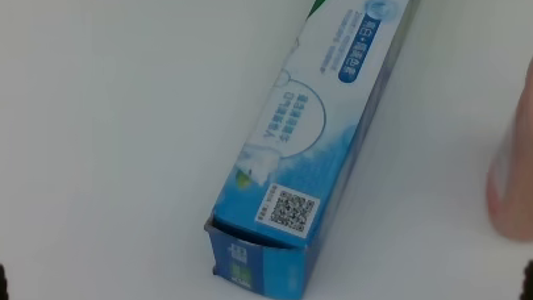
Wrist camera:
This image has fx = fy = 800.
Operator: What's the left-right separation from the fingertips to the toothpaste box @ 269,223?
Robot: Approximately 0.3 inches right.
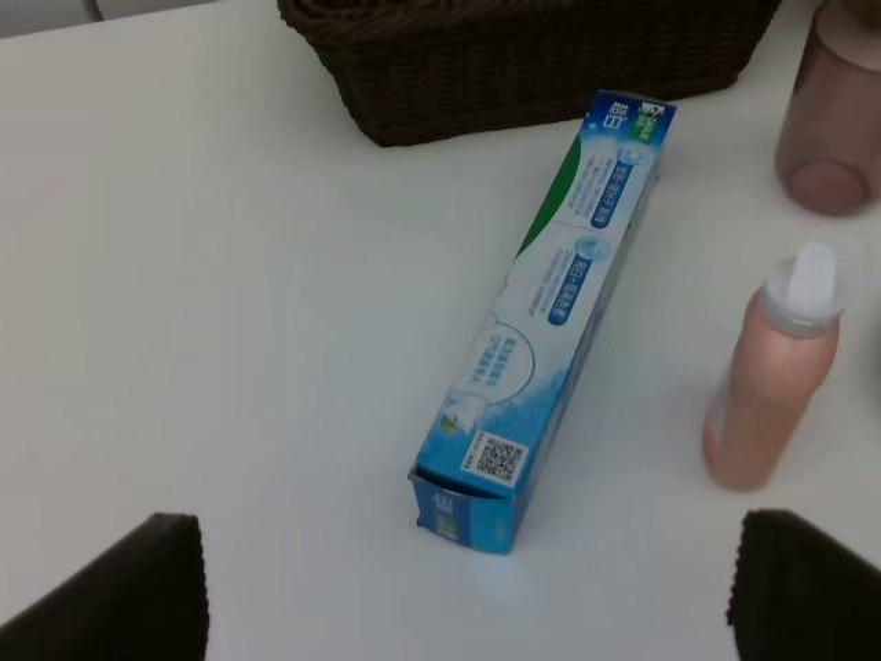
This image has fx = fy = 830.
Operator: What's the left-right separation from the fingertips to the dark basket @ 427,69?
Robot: Approximately 0.5 inches left.
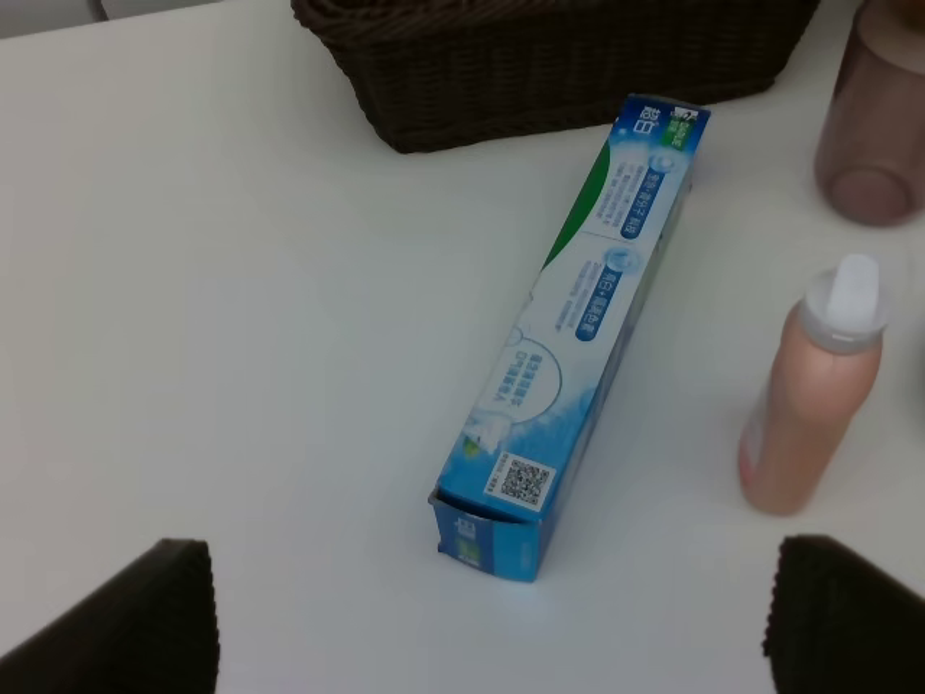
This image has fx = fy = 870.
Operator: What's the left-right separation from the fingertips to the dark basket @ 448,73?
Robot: Approximately 0.5 inches left.
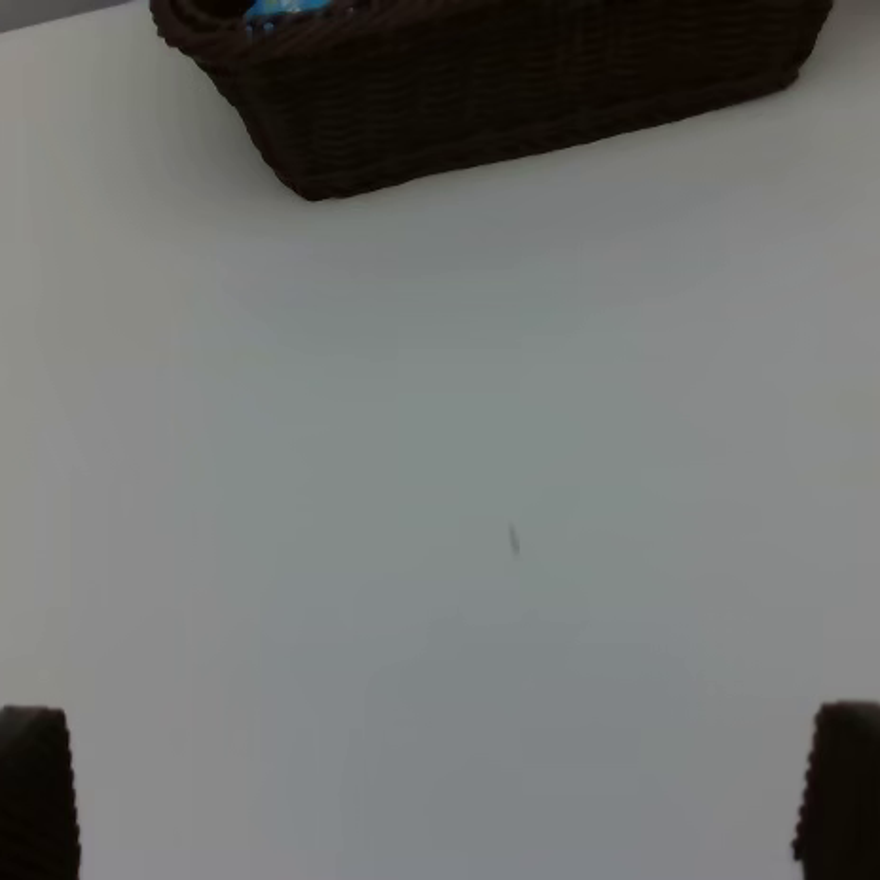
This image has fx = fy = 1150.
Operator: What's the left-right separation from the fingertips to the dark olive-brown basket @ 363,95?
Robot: Approximately 0.8 inches left.
